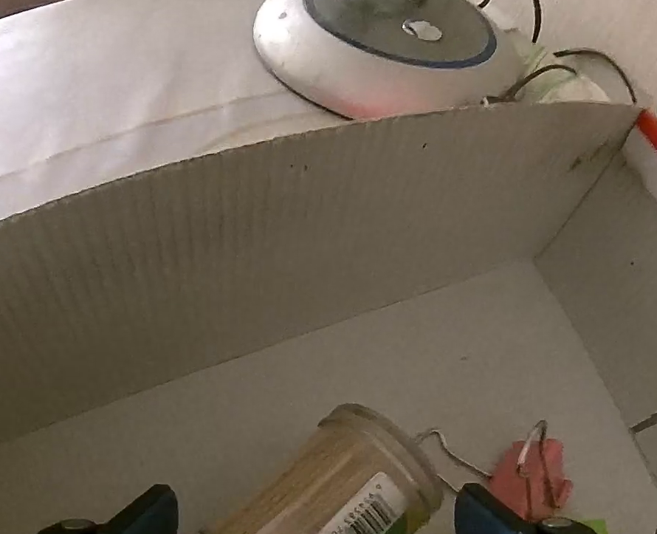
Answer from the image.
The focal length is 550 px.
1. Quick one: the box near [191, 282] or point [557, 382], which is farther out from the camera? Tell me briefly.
Looking at point [557, 382] and the box near [191, 282], the one further back is point [557, 382].
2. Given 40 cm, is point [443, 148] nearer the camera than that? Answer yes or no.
yes
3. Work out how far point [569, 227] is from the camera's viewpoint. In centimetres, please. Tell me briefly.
The range from the camera to point [569, 227] is 23.2 cm.
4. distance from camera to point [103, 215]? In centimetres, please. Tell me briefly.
The z-distance from the camera to point [103, 215] is 11.7 cm.
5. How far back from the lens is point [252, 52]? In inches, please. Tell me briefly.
The camera is separated from point [252, 52] by 12.7 in.
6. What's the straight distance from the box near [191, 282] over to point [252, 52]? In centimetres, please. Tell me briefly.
The direct distance between the box near [191, 282] and point [252, 52] works out to 21.9 cm.
